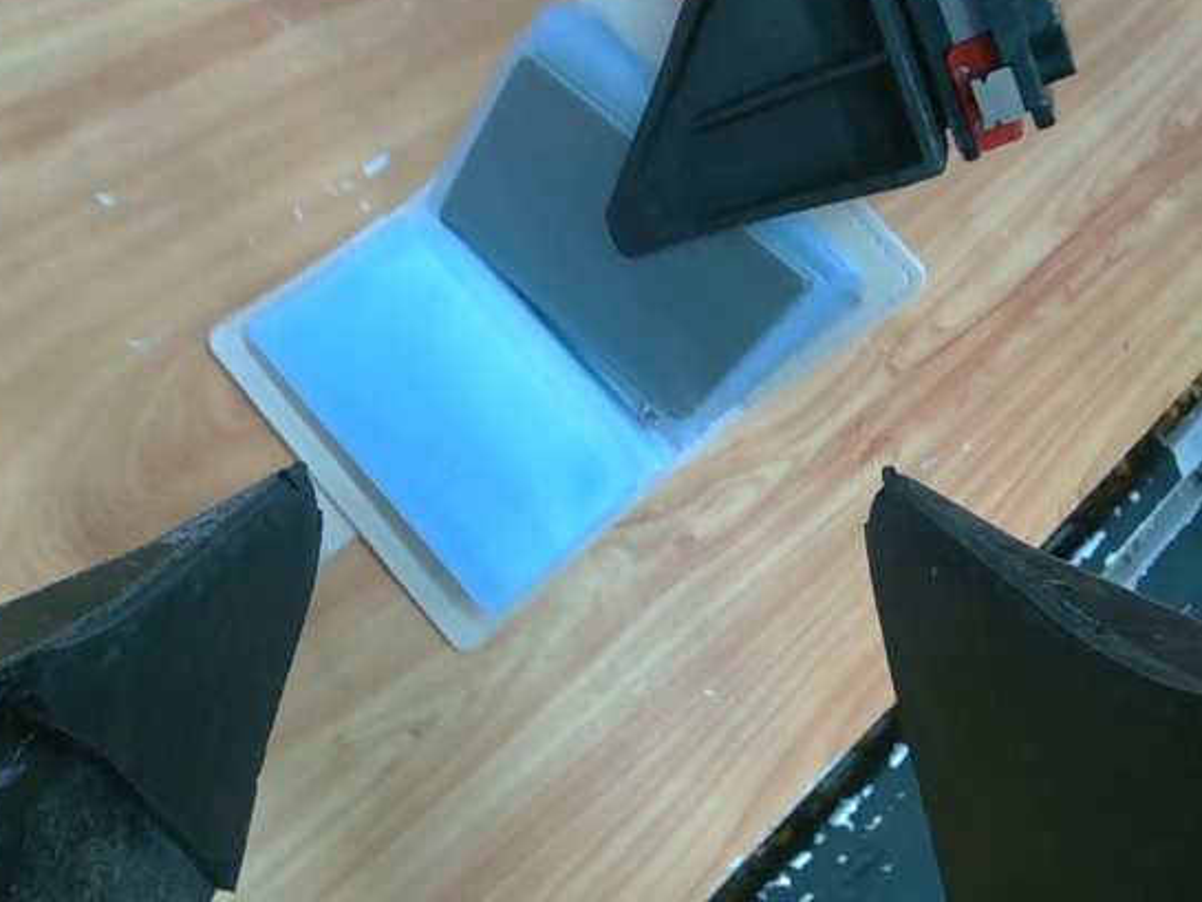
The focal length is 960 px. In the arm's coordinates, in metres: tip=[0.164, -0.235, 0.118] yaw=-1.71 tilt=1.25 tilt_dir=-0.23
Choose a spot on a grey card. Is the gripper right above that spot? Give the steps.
Grey card: pixel (658, 316)
Where the gripper would land: (482, 580)
Error right in the image ≈ 0.034 m
Error up in the image ≈ 0.061 m
Image right, in the arm's axes = (cos(yaw), sin(yaw)) = (cos(-1.71), sin(-1.71)) = (-0.139, -0.990)
Image up, in the arm's axes = (-sin(yaw), cos(yaw)) = (0.990, -0.139)
Move = error right · image right + error up · image up = 0.034 · (-0.139, -0.990) + 0.061 · (0.990, -0.139) = (0.056, -0.042) m
New position = tip + move = (0.164, -0.235) + (0.056, -0.042) = (0.220, -0.277) m
Length of the move = √(0.056² + (-0.042)²) = 0.070 m
Lined up (within 0.02 m)? 0.070 ≥ 0.02, so no
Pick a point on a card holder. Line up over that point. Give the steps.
Card holder: pixel (484, 415)
Where the gripper would land: (482, 580)
Error right in the image ≈ -0.003 m
Error up in the image ≈ 0.042 m
Image right, in the arm's axes = (cos(yaw), sin(yaw)) = (cos(-1.71), sin(-1.71)) = (-0.139, -0.990)
Image up, in the arm's axes = (-sin(yaw), cos(yaw)) = (0.990, -0.139)
Move = error right · image right + error up · image up = -0.003 · (-0.139, -0.990) + 0.042 · (0.990, -0.139) = (0.042, -0.003) m
New position = tip + move = (0.164, -0.235) + (0.042, -0.003) = (0.206, -0.238) m
Length of the move = √(0.042² + (-0.003)²) = 0.042 m
Already lined up (within 0.02 m)? 0.042 ≥ 0.02, so no
